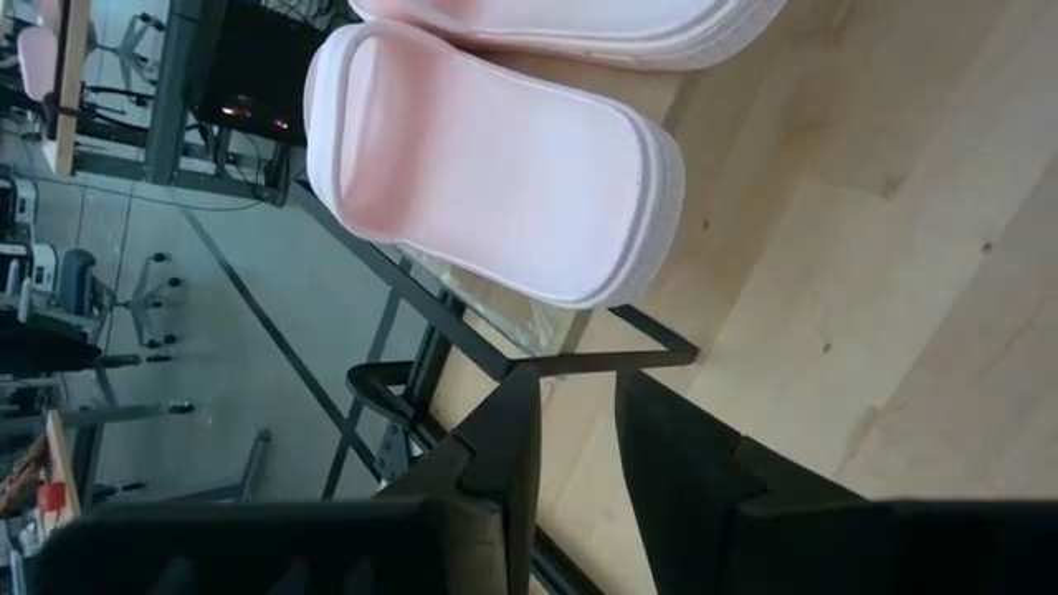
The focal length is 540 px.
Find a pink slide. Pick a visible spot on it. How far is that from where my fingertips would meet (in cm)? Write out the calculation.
Where the fingertips would meet: at (582, 396), depth ≈ 11.0 cm
Pink slide: at (486, 166), depth ≈ 22.0 cm
Forward = object depth - fingertip depth = 22.0 - 11.0 = 11.0 cm
Right of the fingertips ≈ -2.9 cm
Down from the fingertips ≈ -7.5 cm
Total distance = sqrt(forward^2 + right^2 + down^2) = sqrt(11.0^2 + (-2.9)^2 + (-7.5)^2) = 13.6 cm
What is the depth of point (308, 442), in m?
2.375
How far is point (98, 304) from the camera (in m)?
3.349
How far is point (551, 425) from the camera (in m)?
0.421
